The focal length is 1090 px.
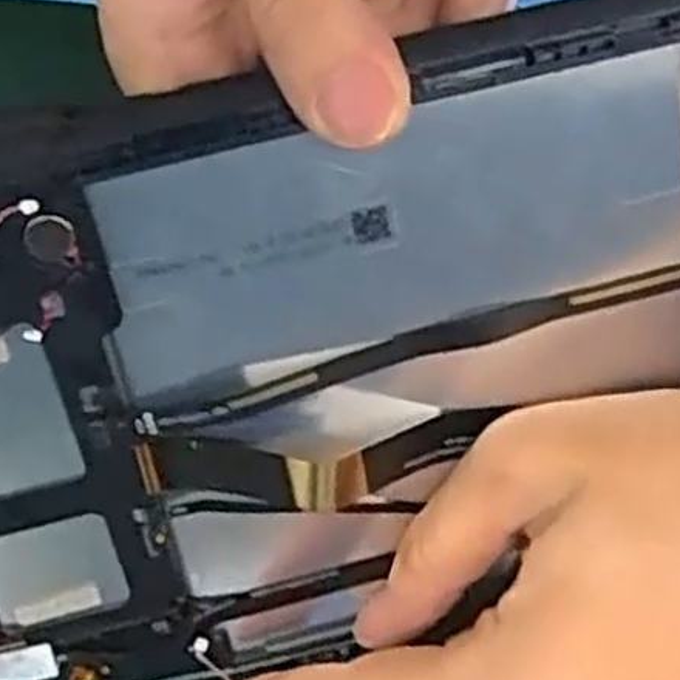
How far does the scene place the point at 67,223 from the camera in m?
0.221

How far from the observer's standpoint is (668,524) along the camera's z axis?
221mm

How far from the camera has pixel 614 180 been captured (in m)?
0.239

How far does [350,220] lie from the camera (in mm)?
234

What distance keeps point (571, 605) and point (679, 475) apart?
34 mm

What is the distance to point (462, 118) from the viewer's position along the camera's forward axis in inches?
8.89

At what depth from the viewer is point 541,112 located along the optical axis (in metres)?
0.228

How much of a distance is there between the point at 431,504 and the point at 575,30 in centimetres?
11.4

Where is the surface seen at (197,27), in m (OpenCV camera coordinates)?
(-0.031, -0.069, 0.230)

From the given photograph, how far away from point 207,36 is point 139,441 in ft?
0.301

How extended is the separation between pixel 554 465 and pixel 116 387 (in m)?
0.097

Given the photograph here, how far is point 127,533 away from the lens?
0.264 m

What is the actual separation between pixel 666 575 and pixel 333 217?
3.82 inches

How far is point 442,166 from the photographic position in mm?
231

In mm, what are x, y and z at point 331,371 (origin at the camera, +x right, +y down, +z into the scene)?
(-2, 6, 249)

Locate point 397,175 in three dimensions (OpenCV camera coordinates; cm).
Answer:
(1.2, -3.6, 23.0)

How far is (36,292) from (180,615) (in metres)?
0.092

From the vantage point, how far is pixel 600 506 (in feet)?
0.752
